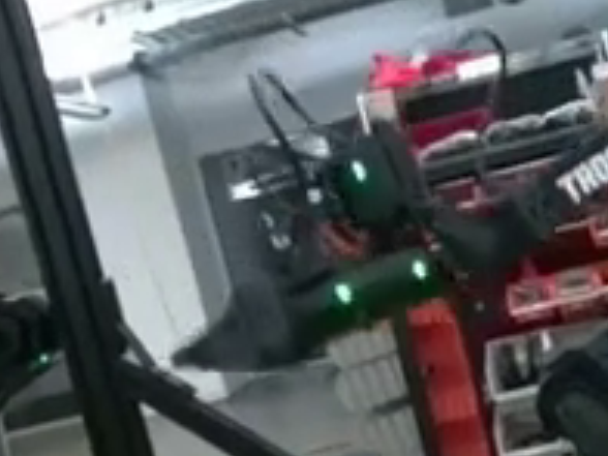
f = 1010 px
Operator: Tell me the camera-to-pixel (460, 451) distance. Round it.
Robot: 2.7 m.
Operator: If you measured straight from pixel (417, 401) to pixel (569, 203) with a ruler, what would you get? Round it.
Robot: 2.1 m.
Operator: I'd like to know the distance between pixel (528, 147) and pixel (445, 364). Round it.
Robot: 0.7 m.
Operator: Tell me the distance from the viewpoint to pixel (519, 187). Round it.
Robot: 0.7 m.
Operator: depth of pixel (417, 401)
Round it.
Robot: 2.7 m.
